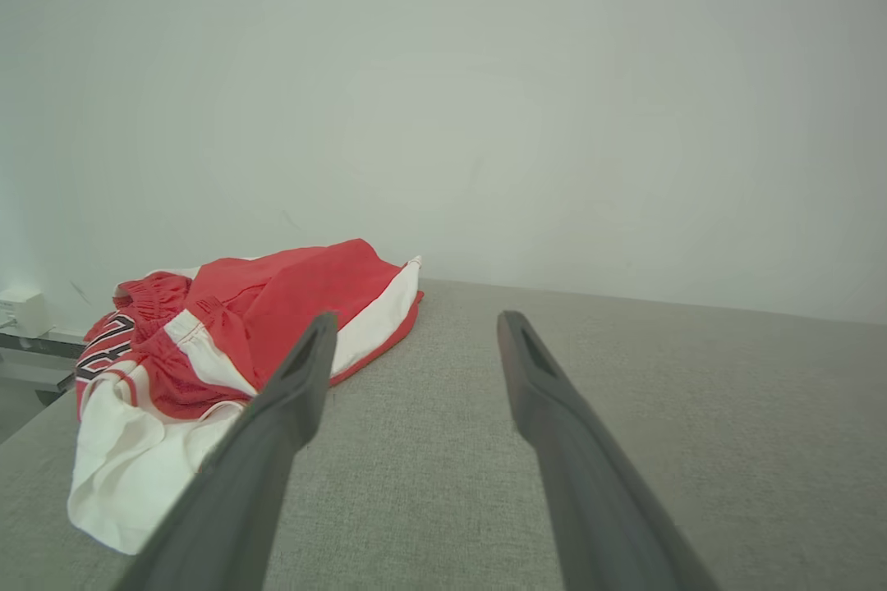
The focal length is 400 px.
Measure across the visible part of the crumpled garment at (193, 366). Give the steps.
Real size ≈ 30.4 cm
Edges: (73, 465), (349, 240)
Size in pixels = sqrt((349 - 73)^2 + (465 - 240)^2) = 356 px
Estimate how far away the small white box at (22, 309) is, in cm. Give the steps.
Real size ≈ 10.8 cm
Edges: (14, 288), (33, 336)
Size in pixels = sqrt((33 - 14)^2 + (336 - 288)^2) = 52 px
Distance = focal length * real size / size in pixels = 400 * 10.8 / 52 = 83.1 cm
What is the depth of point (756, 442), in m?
0.270
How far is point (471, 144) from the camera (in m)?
0.601
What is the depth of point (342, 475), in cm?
24.2
